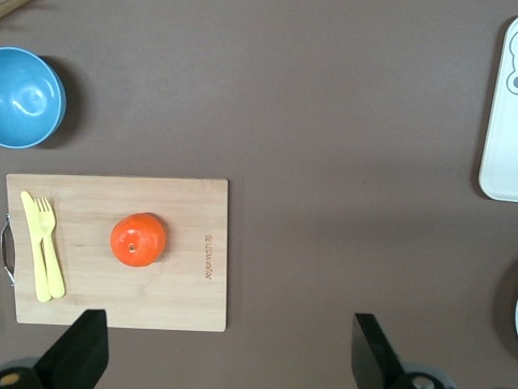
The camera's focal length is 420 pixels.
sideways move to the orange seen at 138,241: left: 153 mm
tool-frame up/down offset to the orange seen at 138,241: down: 59 mm
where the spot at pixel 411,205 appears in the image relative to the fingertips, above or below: above
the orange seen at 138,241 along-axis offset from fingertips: 400 mm
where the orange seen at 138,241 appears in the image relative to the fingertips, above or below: above
